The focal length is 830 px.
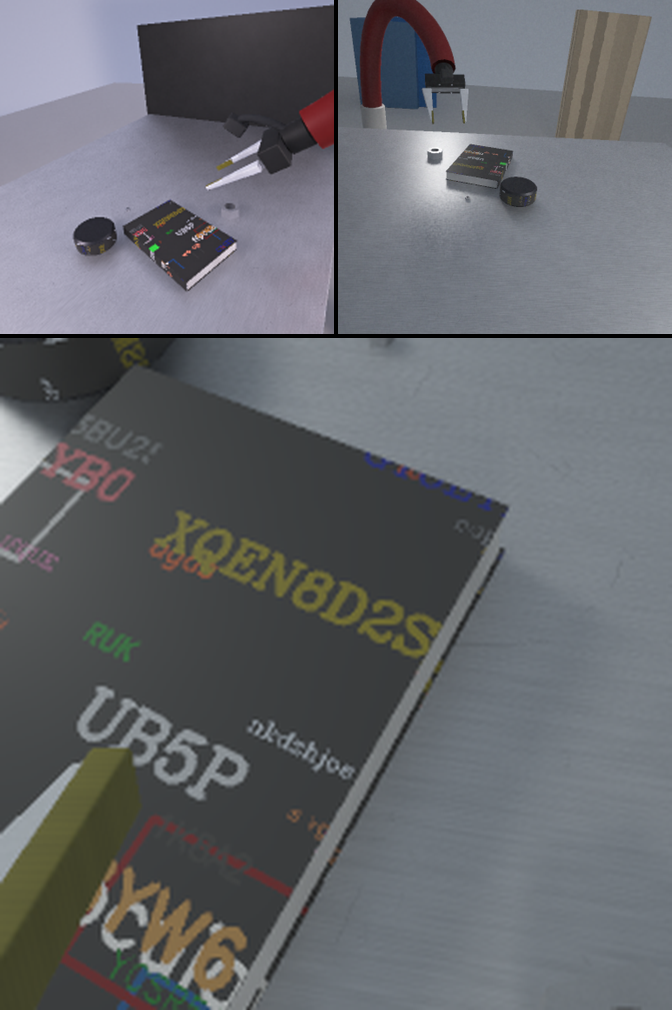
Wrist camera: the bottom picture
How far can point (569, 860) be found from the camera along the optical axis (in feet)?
0.679

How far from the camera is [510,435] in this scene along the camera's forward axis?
267mm

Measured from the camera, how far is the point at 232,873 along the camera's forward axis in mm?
195

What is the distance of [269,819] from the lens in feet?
0.652
